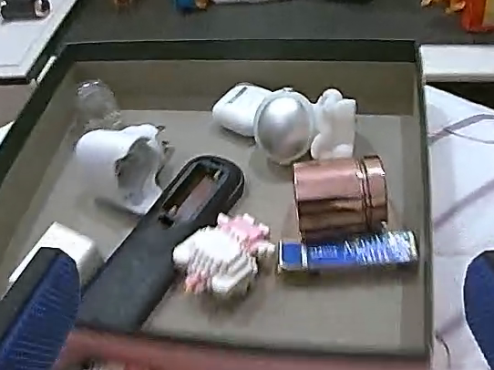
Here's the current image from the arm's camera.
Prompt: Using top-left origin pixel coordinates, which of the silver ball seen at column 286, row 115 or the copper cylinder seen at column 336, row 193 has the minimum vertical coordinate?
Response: The silver ball.

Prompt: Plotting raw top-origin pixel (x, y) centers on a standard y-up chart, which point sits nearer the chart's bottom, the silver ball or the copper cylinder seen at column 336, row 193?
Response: The silver ball.

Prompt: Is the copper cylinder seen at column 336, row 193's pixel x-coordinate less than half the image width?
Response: No.

